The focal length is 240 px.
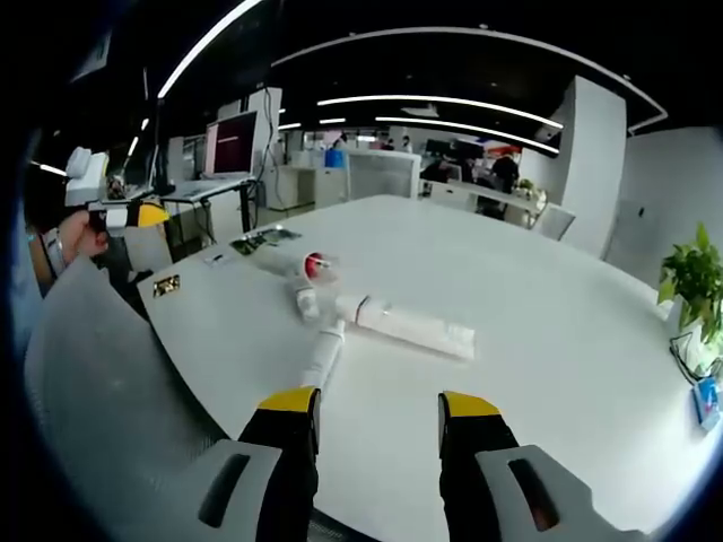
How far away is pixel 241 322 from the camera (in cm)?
28.5

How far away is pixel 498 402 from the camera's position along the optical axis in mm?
208

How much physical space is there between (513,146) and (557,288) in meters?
5.455

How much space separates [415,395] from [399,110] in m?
6.114

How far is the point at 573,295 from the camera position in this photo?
1.426ft

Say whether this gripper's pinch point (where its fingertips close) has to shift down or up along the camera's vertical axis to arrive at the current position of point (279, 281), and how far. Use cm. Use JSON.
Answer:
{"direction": "up", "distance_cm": 5.7}

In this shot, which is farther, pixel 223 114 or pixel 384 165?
pixel 223 114

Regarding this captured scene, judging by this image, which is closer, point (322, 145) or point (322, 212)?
point (322, 212)

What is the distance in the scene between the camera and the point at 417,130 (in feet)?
15.582

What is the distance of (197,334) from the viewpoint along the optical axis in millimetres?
249

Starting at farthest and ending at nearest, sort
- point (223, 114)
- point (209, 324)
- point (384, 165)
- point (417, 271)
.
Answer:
point (223, 114) → point (384, 165) → point (417, 271) → point (209, 324)

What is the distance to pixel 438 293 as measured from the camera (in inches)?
15.51

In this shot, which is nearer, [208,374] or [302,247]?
[208,374]

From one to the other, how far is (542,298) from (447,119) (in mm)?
5655

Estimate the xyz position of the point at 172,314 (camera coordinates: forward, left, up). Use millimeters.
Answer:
(271, 321, -50)

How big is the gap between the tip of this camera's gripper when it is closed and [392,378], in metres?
0.118

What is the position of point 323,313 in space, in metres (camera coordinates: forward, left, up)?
(0.294, 0.066, -0.039)

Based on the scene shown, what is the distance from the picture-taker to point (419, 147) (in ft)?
16.093

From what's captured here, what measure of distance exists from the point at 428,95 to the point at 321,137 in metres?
2.666

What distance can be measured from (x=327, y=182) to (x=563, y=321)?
122.08 inches

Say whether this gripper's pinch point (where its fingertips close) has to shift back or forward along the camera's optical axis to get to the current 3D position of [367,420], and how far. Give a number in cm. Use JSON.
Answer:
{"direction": "forward", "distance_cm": 6.3}

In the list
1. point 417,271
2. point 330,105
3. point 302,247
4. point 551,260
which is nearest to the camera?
point 417,271

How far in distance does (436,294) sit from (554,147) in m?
5.973

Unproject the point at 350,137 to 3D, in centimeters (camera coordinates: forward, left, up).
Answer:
(504.8, 61.9, 356.1)

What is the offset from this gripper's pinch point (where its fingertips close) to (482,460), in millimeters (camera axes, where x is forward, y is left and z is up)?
(-76, -21, 2)

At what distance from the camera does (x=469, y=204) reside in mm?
2455

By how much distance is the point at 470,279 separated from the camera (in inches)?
17.68
